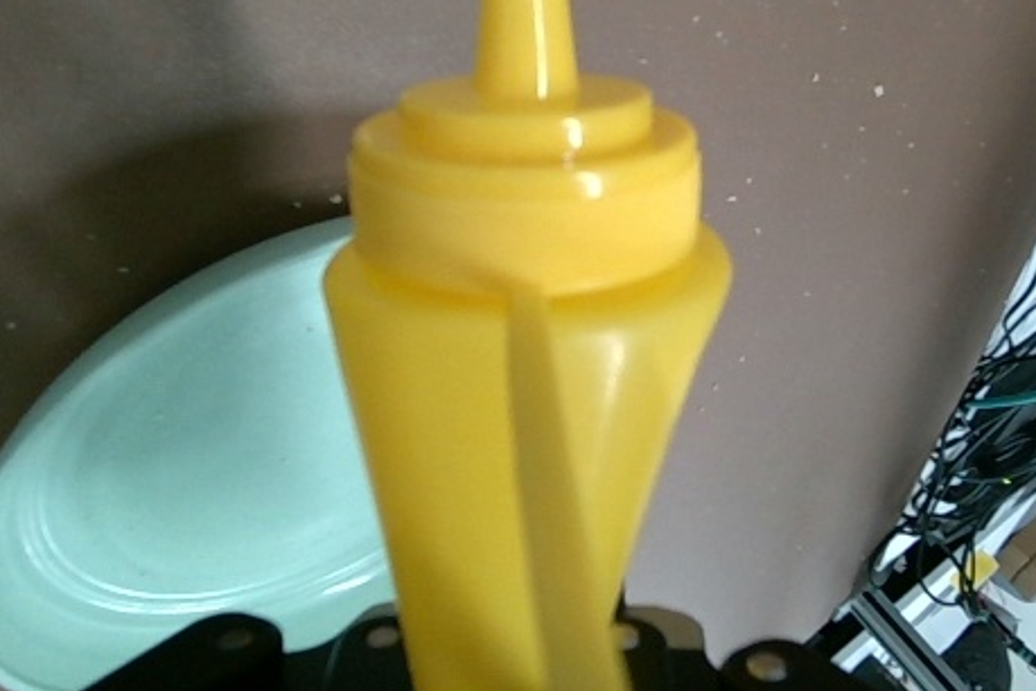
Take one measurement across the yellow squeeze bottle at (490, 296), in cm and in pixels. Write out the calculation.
True span ~ 4.4 cm
Edges: (329, 271), (710, 331)
Span in the image = sqrt((710 - 329)**2 + (331 - 271)**2) = 386 px
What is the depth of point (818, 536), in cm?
81.3
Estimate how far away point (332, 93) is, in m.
0.211
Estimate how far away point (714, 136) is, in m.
0.319
